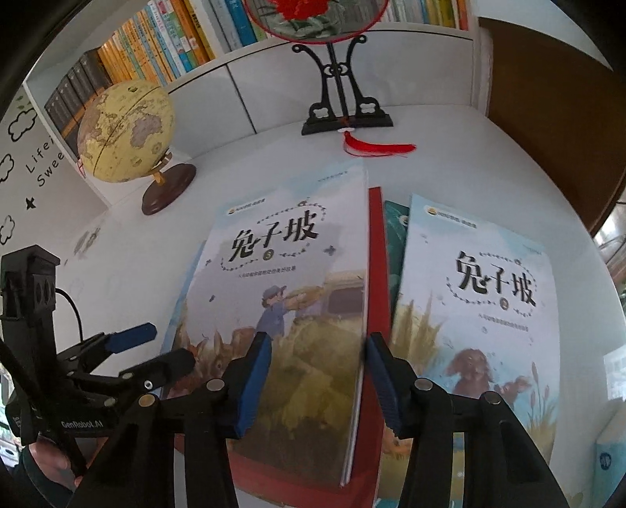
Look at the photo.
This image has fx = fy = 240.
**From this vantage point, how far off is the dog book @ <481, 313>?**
139 mm

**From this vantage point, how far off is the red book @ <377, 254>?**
142 mm

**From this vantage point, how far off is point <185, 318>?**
189 mm

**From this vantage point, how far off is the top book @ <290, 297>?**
151 mm

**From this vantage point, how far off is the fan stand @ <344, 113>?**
331 mm

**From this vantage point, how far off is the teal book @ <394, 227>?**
177 mm

